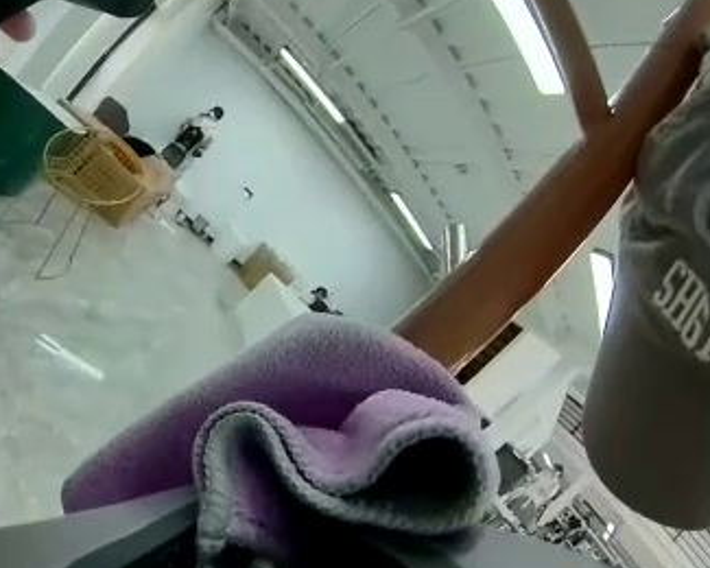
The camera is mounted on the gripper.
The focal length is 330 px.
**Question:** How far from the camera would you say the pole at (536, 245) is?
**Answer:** around 13 cm

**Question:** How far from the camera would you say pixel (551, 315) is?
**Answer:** around 384 cm

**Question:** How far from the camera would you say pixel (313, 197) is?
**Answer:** around 497 cm

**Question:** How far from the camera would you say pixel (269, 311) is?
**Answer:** around 307 cm

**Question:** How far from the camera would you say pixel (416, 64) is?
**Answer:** around 268 cm

